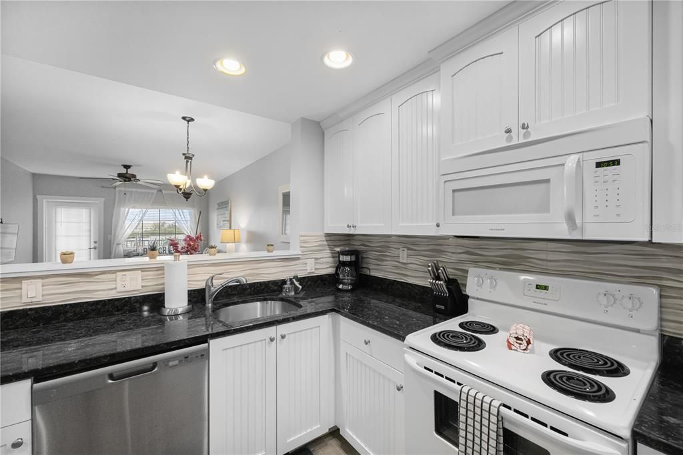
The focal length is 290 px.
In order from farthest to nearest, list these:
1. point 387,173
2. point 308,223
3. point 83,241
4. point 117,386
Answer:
point 83,241 → point 308,223 → point 387,173 → point 117,386

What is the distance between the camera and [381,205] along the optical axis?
1.93 metres

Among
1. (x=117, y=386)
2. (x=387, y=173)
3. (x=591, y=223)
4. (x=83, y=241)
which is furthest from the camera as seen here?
(x=83, y=241)

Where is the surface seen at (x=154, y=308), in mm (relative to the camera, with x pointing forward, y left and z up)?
(1780, 1163, -504)

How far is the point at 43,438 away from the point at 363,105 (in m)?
2.31

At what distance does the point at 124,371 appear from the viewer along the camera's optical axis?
1228mm

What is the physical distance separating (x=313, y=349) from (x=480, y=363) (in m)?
1.05

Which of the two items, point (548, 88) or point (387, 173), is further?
point (387, 173)

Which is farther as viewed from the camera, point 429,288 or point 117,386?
point 429,288

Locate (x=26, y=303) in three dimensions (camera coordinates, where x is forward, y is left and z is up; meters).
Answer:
(1.48, 1.63, -0.39)

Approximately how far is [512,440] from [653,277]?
0.84m

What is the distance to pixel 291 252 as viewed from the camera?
7.76 ft

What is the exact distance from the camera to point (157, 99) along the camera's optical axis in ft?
8.51

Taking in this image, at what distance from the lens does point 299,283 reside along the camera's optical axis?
2.35 meters

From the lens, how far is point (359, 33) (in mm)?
1369

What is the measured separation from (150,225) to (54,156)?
260 centimetres

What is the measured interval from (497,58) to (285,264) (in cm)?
188

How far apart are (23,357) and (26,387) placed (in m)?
0.17

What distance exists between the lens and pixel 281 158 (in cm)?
402

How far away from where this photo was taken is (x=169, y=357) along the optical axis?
1325mm

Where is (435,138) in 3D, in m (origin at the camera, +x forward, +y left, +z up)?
(1.59, -0.52, 0.49)

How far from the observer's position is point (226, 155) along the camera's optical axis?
15.1 feet

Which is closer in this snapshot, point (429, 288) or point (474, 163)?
point (474, 163)
